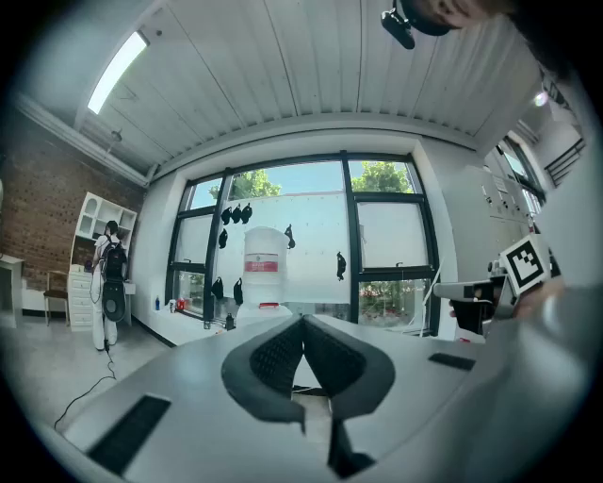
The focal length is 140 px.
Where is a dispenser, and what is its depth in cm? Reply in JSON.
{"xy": [262, 274], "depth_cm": 72.4}
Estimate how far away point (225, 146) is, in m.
1.683
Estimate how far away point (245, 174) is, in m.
1.973
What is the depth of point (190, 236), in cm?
190.4
